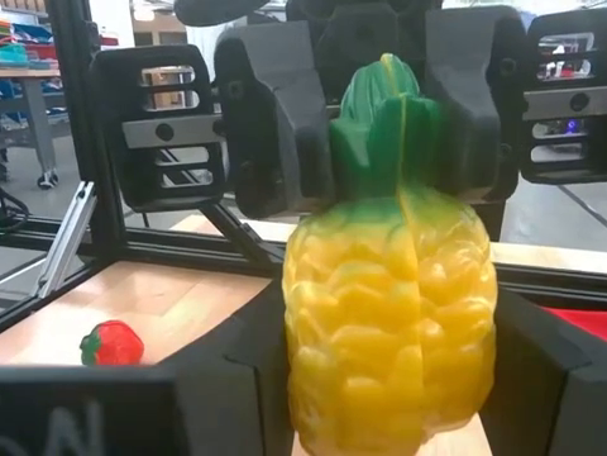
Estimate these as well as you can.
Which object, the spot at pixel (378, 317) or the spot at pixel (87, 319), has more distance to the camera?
spot at pixel (87, 319)

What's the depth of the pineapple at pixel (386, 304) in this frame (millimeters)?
67

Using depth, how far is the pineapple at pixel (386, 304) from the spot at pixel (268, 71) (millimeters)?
78

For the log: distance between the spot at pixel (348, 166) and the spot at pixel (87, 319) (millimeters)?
457

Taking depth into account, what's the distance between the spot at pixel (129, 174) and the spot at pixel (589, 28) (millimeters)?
162

